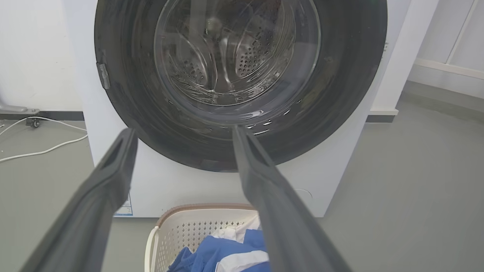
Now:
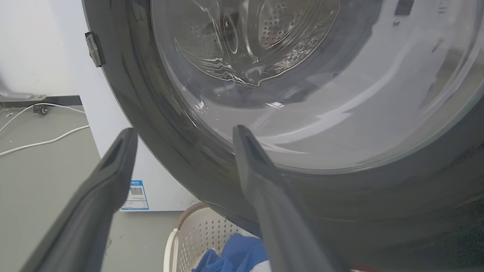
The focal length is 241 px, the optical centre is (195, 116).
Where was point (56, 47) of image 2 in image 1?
[54, 66]
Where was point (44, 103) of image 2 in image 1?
[36, 116]
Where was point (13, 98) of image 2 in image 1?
[7, 110]
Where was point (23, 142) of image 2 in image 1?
[15, 152]
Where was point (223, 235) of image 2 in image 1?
[198, 238]
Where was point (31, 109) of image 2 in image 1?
[24, 122]
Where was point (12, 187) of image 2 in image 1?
[3, 193]
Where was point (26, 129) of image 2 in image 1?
[18, 140]
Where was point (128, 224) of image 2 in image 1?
[112, 229]
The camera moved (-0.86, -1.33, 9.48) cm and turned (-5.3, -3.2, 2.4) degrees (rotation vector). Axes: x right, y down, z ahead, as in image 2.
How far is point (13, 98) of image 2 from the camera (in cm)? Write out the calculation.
Match in image 1: (7, 110)
Lens distortion: small
Corrected for the turn = (7, 110) rotated by (5.3, 3.2, -2.4) degrees = (26, 96)
Shift in x = 26 - 13 = 13 px
Pixels from centre = 26 - 195 = -169 px
Depth = (focal length · move right - pixels from centre · move ahead) / shift = (241 · (-0.86) - (-169) · 9.48) / 13 = (-207.26 - (-1602.12)) / 13 = 1394.86 / 13 = 107.3 cm
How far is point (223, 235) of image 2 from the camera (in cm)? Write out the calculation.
Match in image 1: (198, 238)
Lens distortion: small
Corrected for the turn = (198, 238) rotated by (5.3, 3.2, -2.4) degrees = (216, 211)
Shift in y = 211 - 235 = -24 px
Pixels from centre = 211 - 116 = 95 px
Depth = (focal length · move down - pixels from centre · move ahead) / shift = (241 · (-1.33) - 95 · 9.48) / (-24) = (-320.53 - 900.6) / (-24) = -1221.13 / (-24) = 50.9 cm
